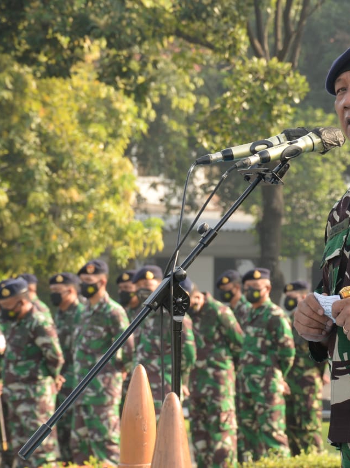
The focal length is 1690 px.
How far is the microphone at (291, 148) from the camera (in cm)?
606.3
